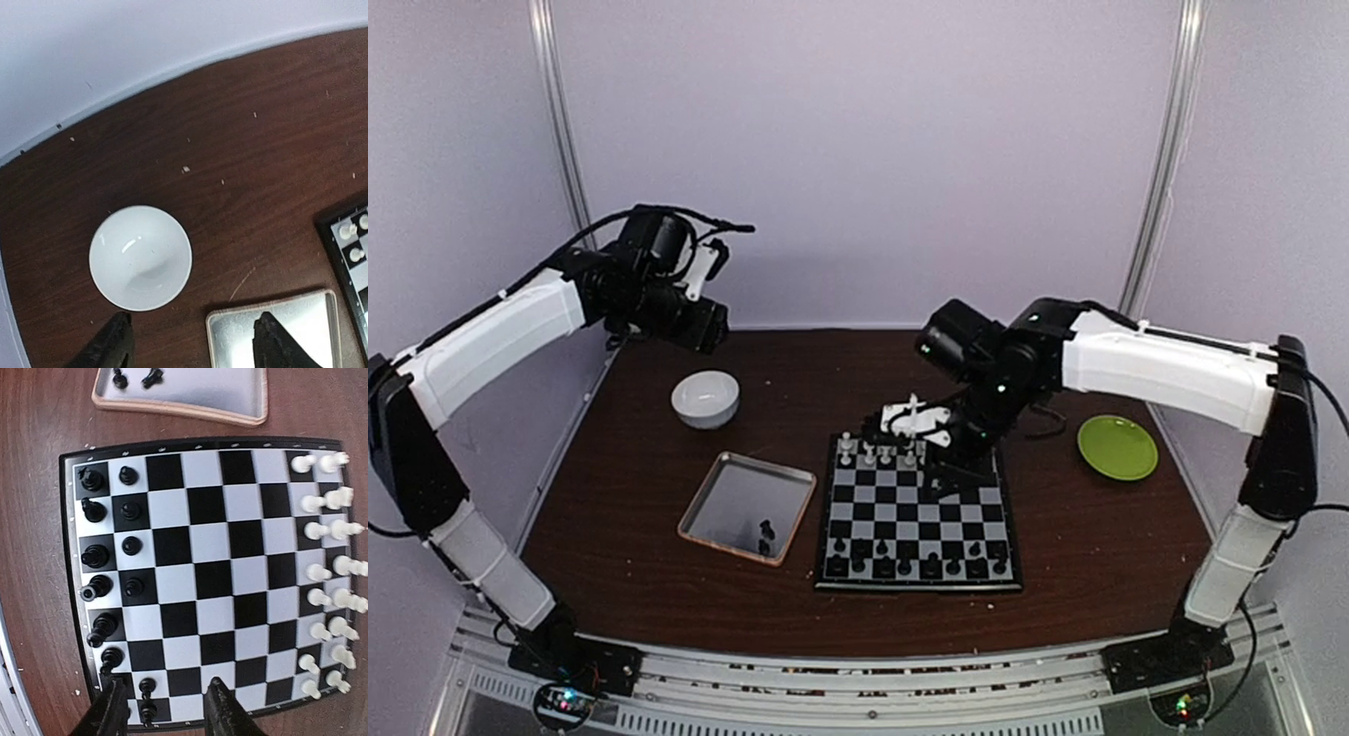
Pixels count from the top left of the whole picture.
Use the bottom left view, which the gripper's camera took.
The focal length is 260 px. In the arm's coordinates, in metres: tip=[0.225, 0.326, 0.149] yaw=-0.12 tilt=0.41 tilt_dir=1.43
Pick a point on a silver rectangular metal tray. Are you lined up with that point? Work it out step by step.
Silver rectangular metal tray: pixel (180, 410)
Spot straight below the gripper: (164, 613)
Offset right in the picture ≈ 0.020 m
Offset up in the picture ≈ 0.182 m
Picture right, in the arm's axes = (cos(yaw), sin(yaw)) = (cos(-0.12), sin(-0.12)) = (0.993, -0.120)
Picture up, in the arm's axes = (-sin(yaw), cos(yaw)) = (0.120, 0.993)
Move = offset right · picture right + offset up · picture up = 0.020 · (0.993, -0.120) + 0.182 · (0.120, 0.993) = (0.042, 0.178) m
New position = tip + move = (0.225, 0.326) + (0.042, 0.178) = (0.267, 0.504) m
Distance to move = √(0.042² + 0.178²) = 0.183 m
Lined up (within 0.02 m)? 0.183 ≥ 0.02, so no
